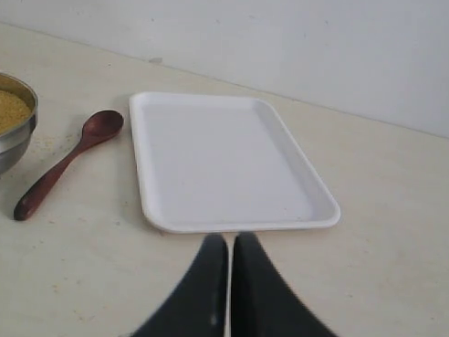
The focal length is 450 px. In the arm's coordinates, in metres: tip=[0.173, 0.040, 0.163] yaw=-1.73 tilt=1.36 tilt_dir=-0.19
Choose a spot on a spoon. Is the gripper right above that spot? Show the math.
Spoon: pixel (67, 163)
Where the gripper would land: below the picture
Gap right in the picture ≈ -0.130 m
Gap up in the picture ≈ 0.273 m
Picture right, in the arm's axes = (cos(yaw), sin(yaw)) = (cos(-1.73), sin(-1.73)) = (-0.159, -0.987)
Picture up, in the arm's axes = (-sin(yaw), cos(yaw)) = (0.987, -0.159)
Move = gap right × picture right + gap up × picture up = -0.130 × (-0.159, -0.987) + 0.273 × (0.987, -0.159) = (0.290, 0.085) m
Target = tip + move = (0.173, 0.040) + (0.290, 0.085) = (0.463, 0.125) m
Distance to move = √(0.290² + 0.085²) = 0.302 m
Lined up (within 0.02 m)? 0.302 ≥ 0.02, so no
